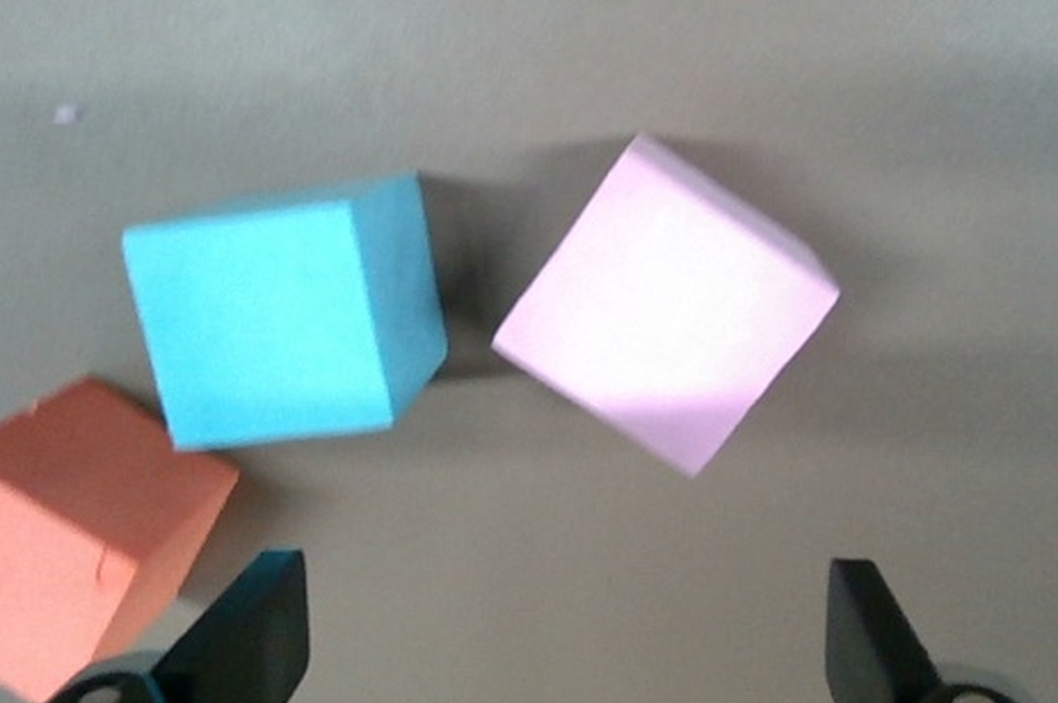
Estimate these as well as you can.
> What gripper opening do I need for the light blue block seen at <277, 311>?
80mm or so.
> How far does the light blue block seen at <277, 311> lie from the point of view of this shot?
224mm from the camera.
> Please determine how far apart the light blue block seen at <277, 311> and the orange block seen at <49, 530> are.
They're about 97mm apart.
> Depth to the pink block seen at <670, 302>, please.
Estimated at 214mm.
